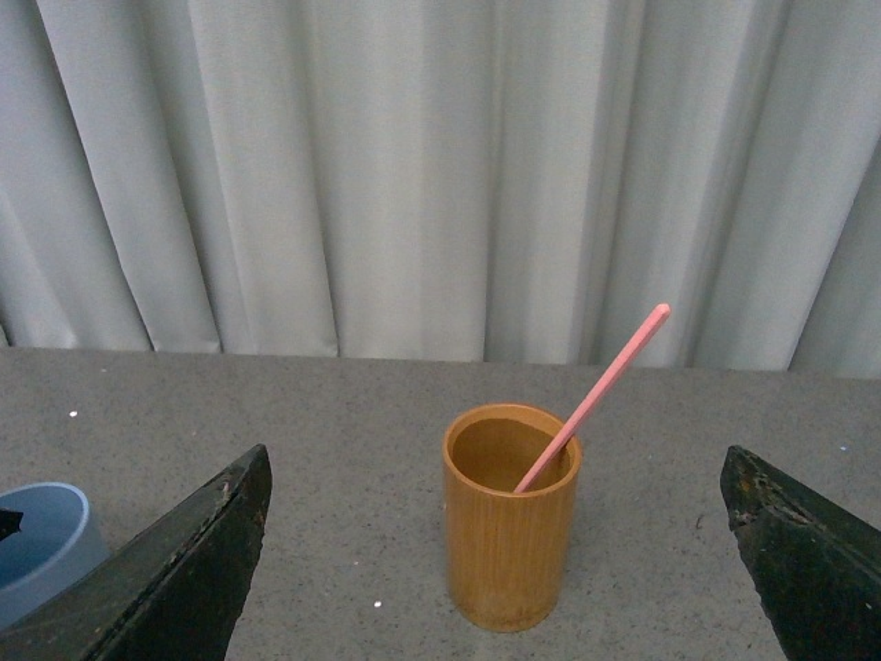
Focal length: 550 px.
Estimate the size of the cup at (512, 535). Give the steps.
Real span: about 14.9 cm
Opposite edges: (512, 404), (512, 631)
Span in the image = 631 - 404 = 227 px
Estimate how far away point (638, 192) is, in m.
0.579
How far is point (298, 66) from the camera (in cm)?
49.7
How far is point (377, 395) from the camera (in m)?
0.583
